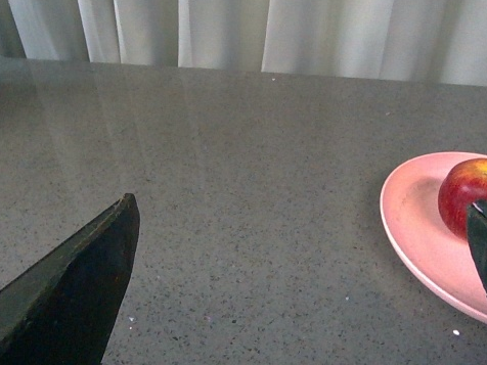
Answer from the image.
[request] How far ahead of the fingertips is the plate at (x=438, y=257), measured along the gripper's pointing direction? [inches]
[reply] ~7.5 in
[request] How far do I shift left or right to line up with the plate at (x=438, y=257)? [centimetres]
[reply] right 15.7 cm
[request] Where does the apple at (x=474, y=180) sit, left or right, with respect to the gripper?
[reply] right
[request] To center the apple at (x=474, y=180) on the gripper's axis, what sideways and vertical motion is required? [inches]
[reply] right 7.4 in / down 6.3 in
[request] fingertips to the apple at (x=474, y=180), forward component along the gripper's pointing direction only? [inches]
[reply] ~8.7 in
